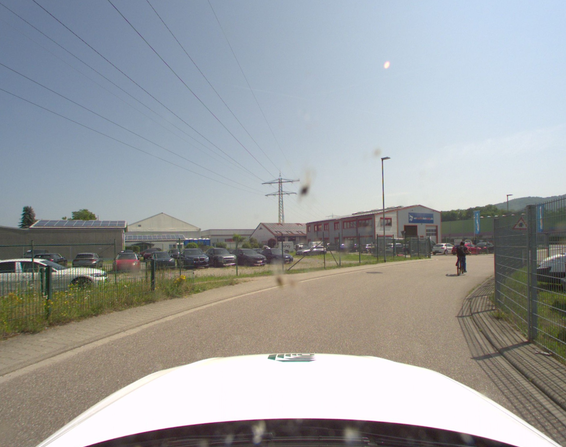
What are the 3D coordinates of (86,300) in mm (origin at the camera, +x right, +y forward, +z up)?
(-4450, 6431, -1730)

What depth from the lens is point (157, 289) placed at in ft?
25.9

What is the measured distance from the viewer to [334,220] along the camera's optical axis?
201ft

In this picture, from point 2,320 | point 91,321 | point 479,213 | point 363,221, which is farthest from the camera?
point 479,213

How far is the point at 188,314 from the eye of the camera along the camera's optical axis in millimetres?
6103

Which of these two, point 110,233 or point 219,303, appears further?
point 110,233

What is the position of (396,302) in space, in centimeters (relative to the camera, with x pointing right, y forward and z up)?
(300, 737, -206)

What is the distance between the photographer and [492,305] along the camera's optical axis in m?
6.48

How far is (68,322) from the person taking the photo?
17.6 feet

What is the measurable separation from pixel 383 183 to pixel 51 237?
40.4 metres

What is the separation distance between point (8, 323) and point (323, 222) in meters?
62.1

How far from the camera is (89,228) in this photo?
3873 centimetres

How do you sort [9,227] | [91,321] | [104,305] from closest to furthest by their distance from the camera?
[91,321], [104,305], [9,227]

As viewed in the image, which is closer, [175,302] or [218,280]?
[175,302]

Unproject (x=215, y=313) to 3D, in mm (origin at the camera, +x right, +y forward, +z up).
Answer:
(-1495, 6249, -1980)

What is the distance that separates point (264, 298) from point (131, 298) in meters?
3.32

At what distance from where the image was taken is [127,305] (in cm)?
661

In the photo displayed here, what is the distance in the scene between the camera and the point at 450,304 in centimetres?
709

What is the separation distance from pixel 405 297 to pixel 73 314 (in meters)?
8.02

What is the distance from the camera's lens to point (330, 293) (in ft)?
28.5

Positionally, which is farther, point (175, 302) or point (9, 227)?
point (9, 227)

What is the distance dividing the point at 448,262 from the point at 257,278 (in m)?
16.1

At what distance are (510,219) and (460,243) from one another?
9267 mm
